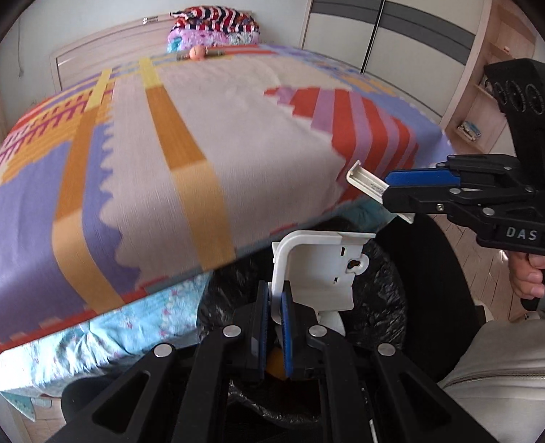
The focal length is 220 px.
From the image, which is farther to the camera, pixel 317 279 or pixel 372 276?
pixel 372 276

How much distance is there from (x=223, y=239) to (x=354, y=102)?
8.75 inches

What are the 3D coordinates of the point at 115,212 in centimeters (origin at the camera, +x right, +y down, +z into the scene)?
(-7.8, -0.5, 9.0)

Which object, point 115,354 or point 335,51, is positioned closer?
point 115,354

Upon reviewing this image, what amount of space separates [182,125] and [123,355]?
0.699 ft

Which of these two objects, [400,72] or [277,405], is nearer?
[277,405]

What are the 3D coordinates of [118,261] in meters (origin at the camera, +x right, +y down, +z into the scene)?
(-0.079, 0.020, 0.093)

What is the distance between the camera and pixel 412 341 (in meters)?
0.186

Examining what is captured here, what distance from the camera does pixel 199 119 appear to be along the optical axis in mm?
149

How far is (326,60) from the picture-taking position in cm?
39.8

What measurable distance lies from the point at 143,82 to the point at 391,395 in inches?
13.55

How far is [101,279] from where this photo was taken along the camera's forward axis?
0.295ft

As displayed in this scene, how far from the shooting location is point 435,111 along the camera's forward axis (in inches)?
40.06

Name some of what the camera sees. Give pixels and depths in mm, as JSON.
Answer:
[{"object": "white angular plastic bracket", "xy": [321, 271], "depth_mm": 124}]

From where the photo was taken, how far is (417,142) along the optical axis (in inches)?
8.58

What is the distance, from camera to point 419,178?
116 mm

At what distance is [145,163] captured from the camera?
113 mm

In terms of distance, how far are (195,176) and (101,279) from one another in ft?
0.255
